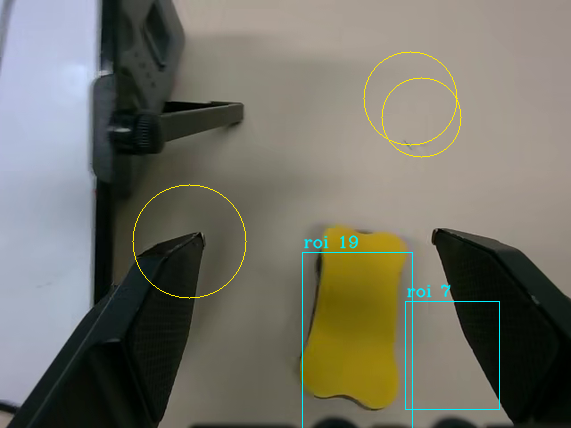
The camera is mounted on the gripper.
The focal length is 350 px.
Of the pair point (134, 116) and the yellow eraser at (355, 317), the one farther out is the yellow eraser at (355, 317).
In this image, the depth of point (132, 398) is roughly 63 millimeters.
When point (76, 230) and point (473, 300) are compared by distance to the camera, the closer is point (473, 300).
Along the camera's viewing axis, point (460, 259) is 89 millimeters out.
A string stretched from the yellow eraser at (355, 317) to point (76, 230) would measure 117 millimeters.
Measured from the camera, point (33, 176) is 128 millimeters away.
